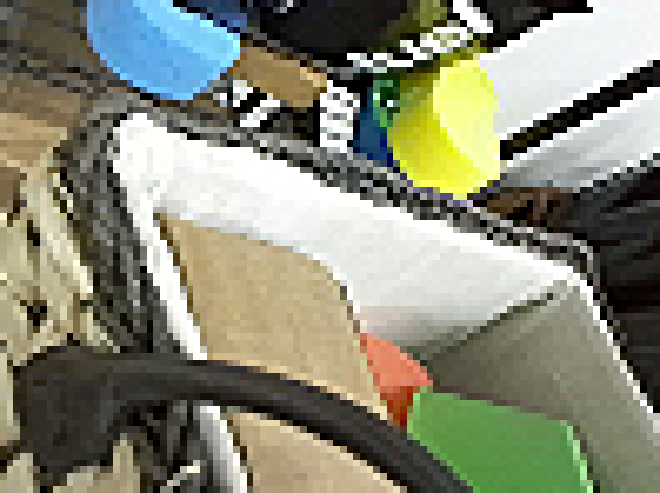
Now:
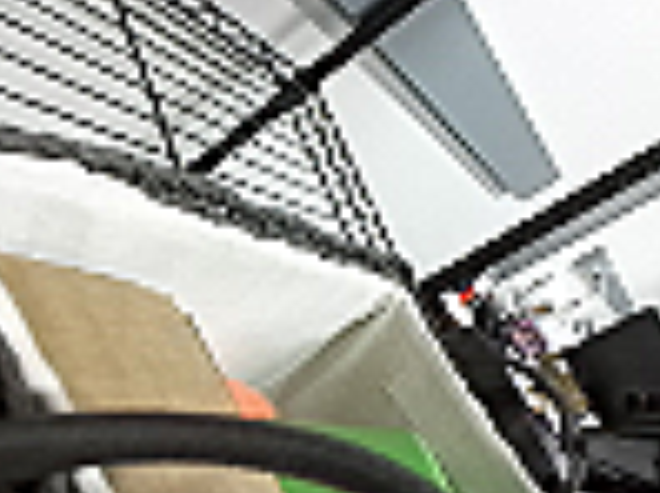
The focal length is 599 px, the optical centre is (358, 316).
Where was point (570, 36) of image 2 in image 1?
out of view
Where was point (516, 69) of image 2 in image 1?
out of view
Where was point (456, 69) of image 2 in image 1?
out of view
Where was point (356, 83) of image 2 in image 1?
out of view
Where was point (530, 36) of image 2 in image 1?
out of view
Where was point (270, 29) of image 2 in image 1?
out of view
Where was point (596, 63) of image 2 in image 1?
out of view
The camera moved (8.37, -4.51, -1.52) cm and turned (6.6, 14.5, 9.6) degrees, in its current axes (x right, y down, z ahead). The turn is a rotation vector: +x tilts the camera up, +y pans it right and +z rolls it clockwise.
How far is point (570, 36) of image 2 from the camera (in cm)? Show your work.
Same point in image 1: out of view, so can't triangulate
Depth by eye: about 96.8 cm
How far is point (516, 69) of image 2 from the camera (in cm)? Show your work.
Same point in image 1: out of view, so can't triangulate
Depth by eye: about 99.2 cm
